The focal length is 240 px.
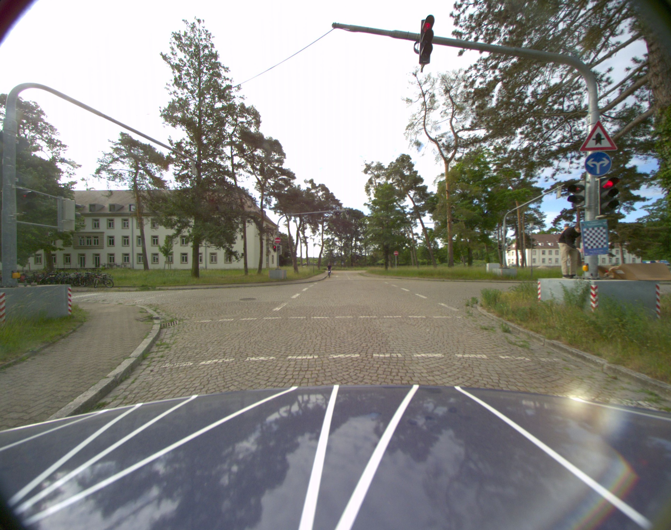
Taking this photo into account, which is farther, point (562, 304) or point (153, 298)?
point (153, 298)

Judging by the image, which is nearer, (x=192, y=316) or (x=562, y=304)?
(x=562, y=304)

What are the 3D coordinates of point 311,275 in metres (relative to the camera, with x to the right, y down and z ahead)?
(-3.41, 1.01, 31.62)

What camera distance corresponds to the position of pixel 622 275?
5.27m

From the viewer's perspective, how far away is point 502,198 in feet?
101

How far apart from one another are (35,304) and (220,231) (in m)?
12.8

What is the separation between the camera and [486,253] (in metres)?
67.3

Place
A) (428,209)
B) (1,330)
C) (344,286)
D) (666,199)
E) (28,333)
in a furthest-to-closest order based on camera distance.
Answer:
(428,209) > (344,286) > (666,199) > (28,333) > (1,330)

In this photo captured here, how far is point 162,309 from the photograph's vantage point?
31.9 feet

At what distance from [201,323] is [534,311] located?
30.6 ft

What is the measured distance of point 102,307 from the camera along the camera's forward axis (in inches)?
402

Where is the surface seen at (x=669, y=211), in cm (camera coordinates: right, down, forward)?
(909, -154, 644)

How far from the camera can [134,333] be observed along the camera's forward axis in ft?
19.8

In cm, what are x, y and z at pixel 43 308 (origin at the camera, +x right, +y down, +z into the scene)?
(-722, 102, 580)

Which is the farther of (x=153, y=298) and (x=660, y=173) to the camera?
(x=153, y=298)

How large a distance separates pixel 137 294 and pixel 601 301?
2003cm

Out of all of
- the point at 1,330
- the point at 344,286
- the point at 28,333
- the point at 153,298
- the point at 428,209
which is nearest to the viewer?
the point at 1,330

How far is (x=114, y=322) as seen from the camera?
23.0 feet

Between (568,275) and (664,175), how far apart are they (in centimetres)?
399

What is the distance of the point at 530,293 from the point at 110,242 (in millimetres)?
65627

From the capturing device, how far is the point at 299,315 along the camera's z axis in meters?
7.97

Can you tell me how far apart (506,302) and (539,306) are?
2098 millimetres

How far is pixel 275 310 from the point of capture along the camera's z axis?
873 centimetres
